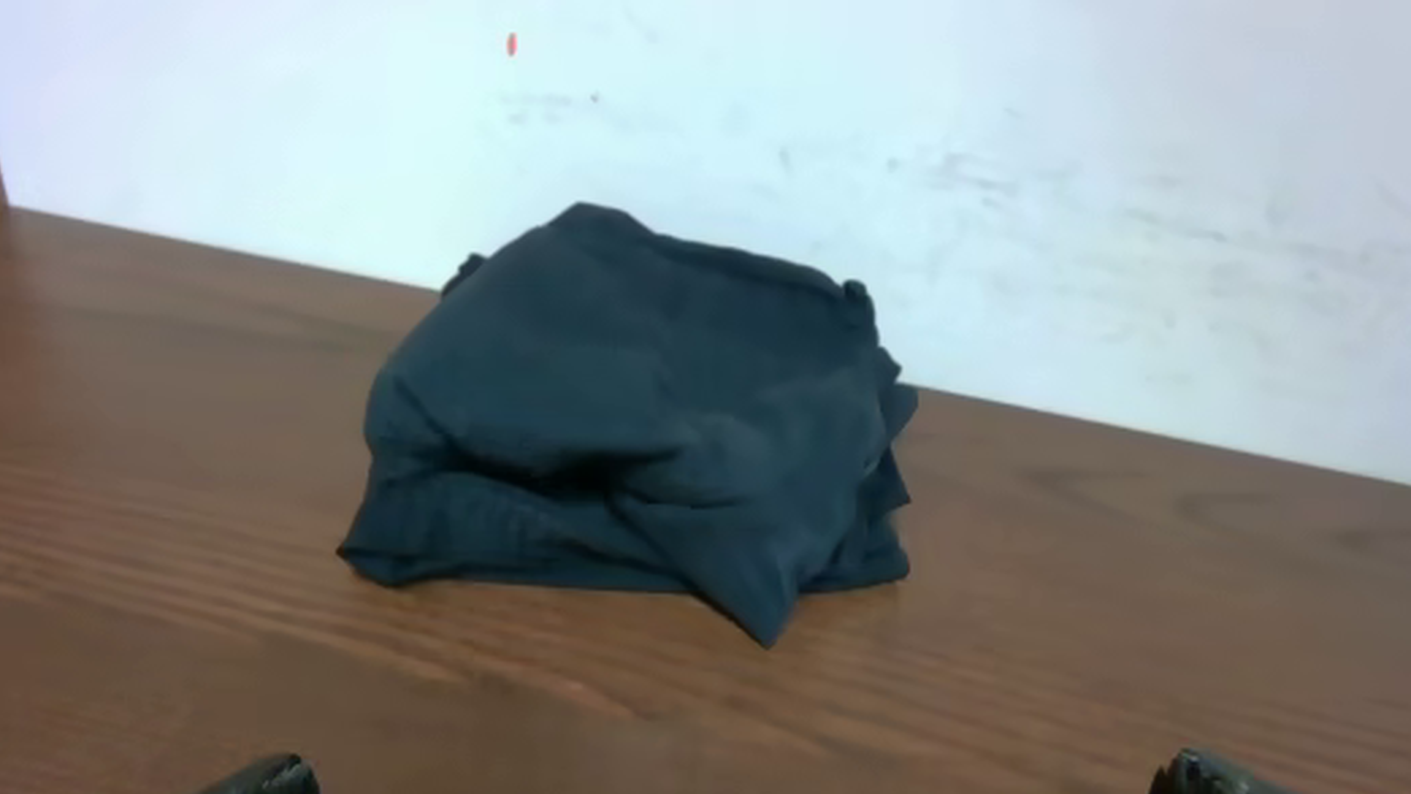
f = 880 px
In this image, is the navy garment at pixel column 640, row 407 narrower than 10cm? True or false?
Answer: false
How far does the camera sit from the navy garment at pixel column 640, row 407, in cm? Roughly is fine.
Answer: Estimated at 36cm.
